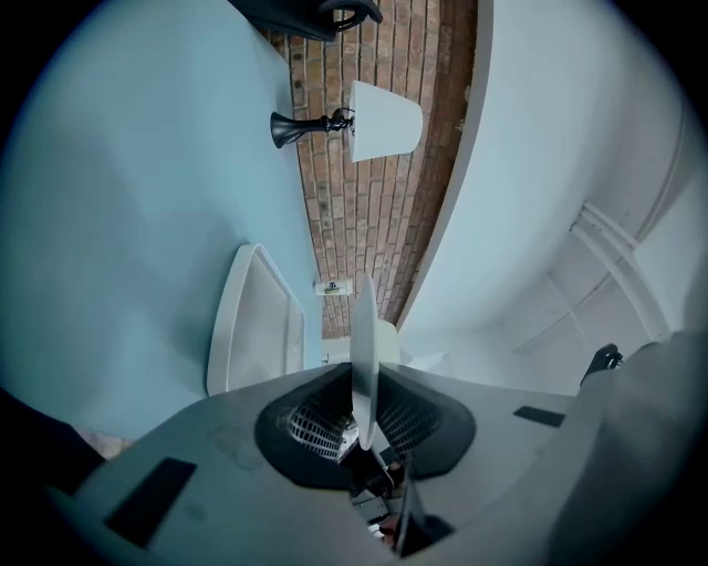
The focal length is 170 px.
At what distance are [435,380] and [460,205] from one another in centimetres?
82.8

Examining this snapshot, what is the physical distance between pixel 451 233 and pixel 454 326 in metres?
1.394

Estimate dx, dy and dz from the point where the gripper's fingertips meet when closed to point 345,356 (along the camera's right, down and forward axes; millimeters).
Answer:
(-136, 786, 1663)

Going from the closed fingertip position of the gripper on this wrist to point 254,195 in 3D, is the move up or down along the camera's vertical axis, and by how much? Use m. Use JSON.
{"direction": "up", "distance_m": 0.217}

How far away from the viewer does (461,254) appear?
0.898 metres

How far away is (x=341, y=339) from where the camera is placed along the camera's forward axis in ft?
6.048

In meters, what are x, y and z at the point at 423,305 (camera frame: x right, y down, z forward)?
(0.529, 0.193, 1.281)

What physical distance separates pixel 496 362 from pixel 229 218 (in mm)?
2796

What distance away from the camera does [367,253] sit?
3.268 feet

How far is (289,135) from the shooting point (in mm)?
336

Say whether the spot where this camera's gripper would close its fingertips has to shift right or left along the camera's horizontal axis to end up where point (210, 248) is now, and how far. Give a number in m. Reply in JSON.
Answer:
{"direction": "left", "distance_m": 0.180}

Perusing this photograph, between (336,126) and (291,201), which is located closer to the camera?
(336,126)

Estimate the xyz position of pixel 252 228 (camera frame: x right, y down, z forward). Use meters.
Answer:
(-0.186, -0.095, 0.262)

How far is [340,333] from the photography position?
175.0cm

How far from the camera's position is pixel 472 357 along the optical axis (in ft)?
5.791

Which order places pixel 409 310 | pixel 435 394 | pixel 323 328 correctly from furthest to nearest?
pixel 323 328
pixel 409 310
pixel 435 394

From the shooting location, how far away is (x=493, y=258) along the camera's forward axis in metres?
0.950

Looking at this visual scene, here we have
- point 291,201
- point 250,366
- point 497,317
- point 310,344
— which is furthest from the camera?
point 497,317

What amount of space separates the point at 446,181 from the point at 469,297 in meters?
1.033

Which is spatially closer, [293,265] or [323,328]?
[293,265]

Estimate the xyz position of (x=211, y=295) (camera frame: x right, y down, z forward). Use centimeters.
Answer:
(-16.7, 1.6, 15.7)

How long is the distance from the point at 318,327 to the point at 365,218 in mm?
625

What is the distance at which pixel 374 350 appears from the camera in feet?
0.303

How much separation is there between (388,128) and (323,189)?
17.26 inches

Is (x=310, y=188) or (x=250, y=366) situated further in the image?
(x=310, y=188)

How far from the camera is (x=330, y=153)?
1.869 ft

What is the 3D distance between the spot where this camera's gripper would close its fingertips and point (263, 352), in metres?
0.212
